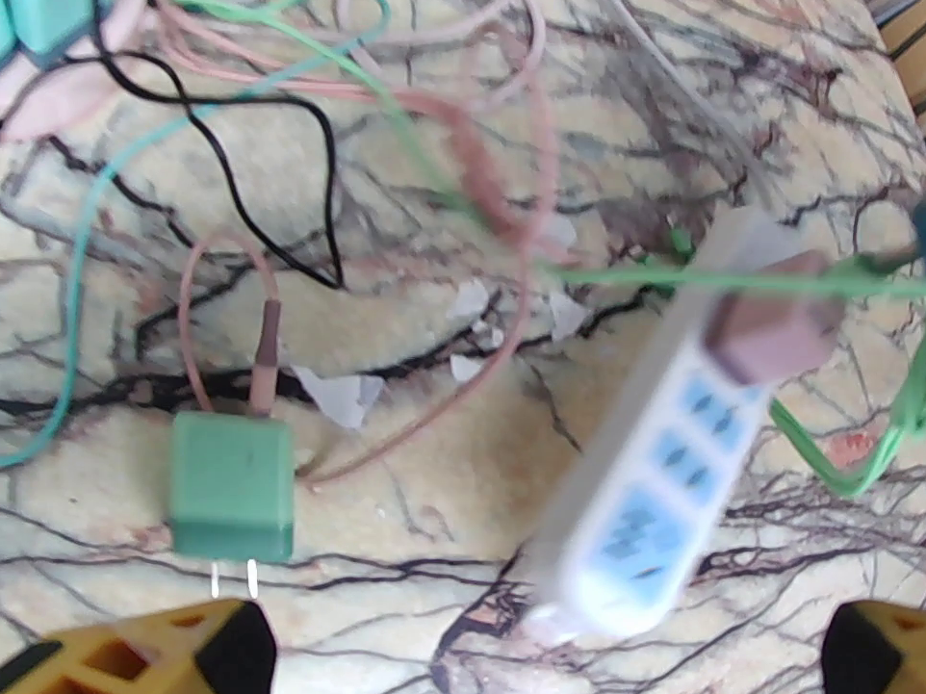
### Please find the distance between the pink round socket seen at 70,93 and the gripper's fingertips. Measure in millimeters. Digits only.
239

### fingertips—the white power strip seen at 618,545 distance? Measure in millimeters. Digits only.
115

